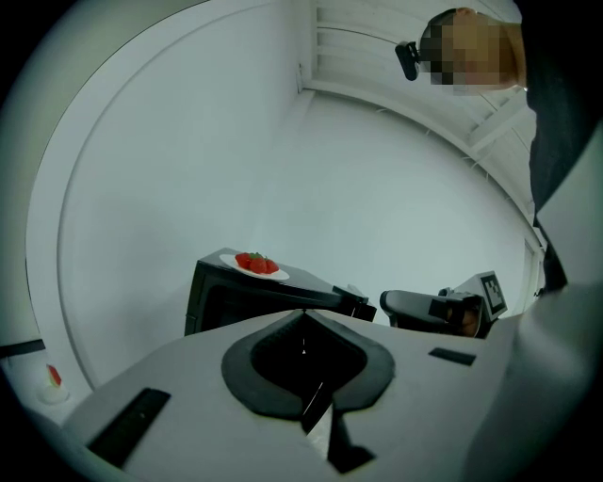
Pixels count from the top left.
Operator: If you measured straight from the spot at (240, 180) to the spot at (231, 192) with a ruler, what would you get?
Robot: Around 115 millimetres.
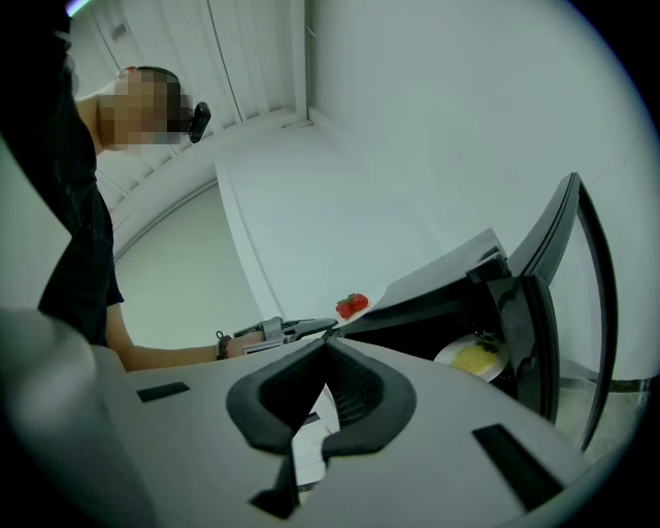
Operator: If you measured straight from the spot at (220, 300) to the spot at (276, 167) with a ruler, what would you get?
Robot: Around 1058 millimetres.
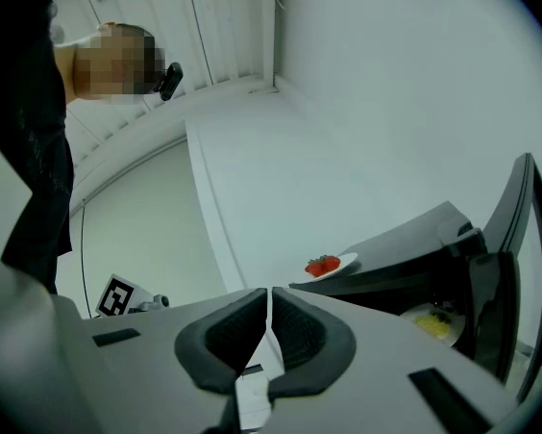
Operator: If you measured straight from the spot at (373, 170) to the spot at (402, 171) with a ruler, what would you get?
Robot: Around 187 millimetres.
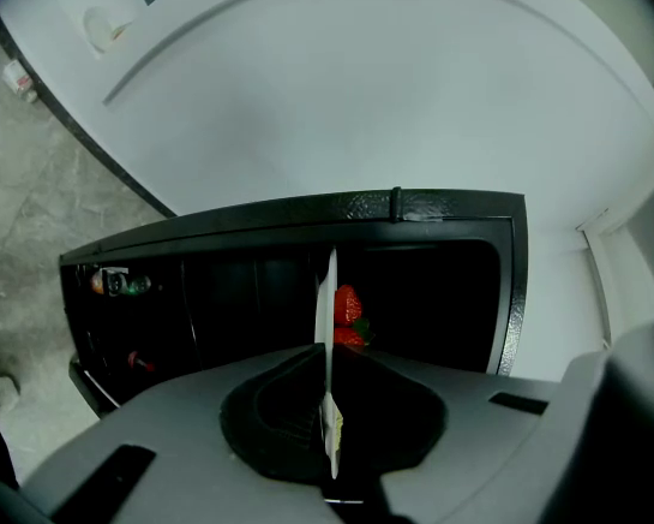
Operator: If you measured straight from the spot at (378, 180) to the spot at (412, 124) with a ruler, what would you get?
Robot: Around 214 millimetres.
